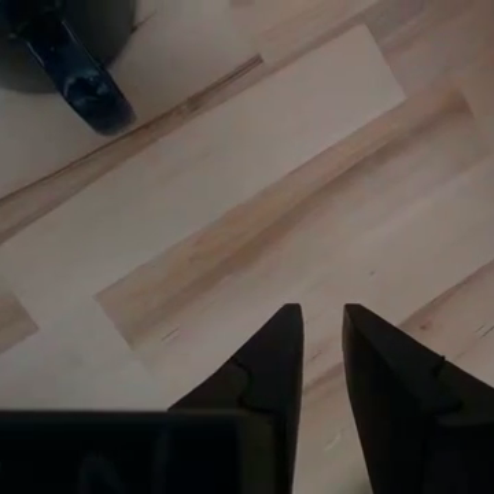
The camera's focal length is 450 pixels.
Cropping away the half of the image with the handle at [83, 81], which half would be kept, right or left?
[a] left
[b] right
=> b
Relative to the gripper, which way, left or right in the camera view, is the black mug's sideways misalignment?
[a] right
[b] left
=> b
In a list sorted by increasing x-coordinate, would an object exactly at the image centre come after or before the black mug?
[a] before
[b] after
=> b
Which way should the handle slide to reach the nearer side edge of the photo, left or right?
[a] left
[b] right
=> a
